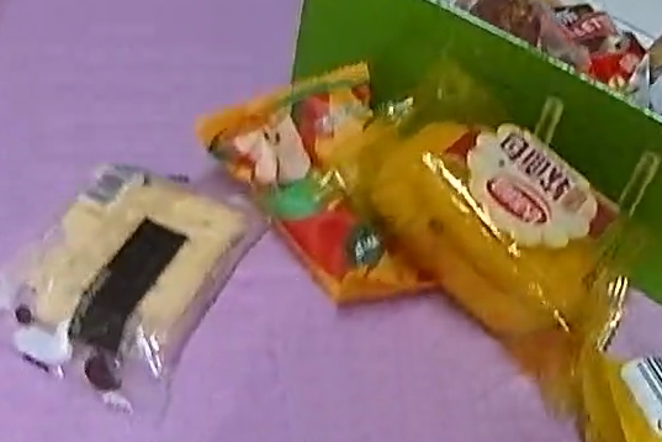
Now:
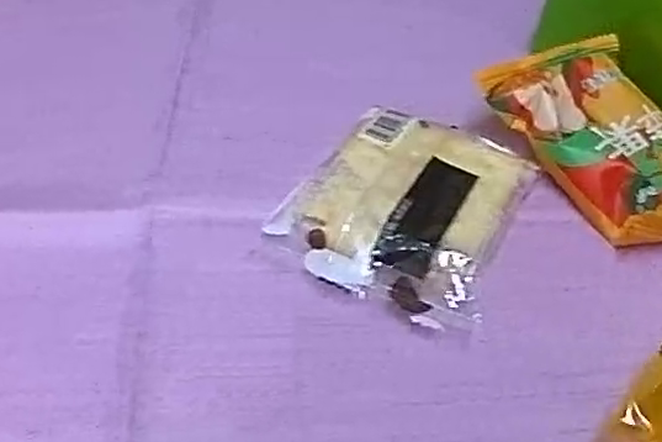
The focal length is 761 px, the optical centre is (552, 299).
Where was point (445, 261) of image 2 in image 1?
[137, 334]
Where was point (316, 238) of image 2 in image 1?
[23, 313]
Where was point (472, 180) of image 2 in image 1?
[180, 242]
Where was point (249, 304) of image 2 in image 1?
out of view
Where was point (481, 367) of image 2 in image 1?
out of view
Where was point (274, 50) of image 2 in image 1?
[33, 102]
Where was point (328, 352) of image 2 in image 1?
[28, 431]
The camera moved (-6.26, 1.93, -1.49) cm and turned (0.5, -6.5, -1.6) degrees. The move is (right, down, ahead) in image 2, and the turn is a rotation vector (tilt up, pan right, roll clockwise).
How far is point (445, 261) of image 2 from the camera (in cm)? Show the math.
Match in image 1: (137, 334)
Lens distortion: too large to triangulate
Estimated depth: about 21.3 cm
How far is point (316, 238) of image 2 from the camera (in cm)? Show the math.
Match in image 1: (23, 313)
Lens distortion: too large to triangulate
Estimated depth: about 21.1 cm
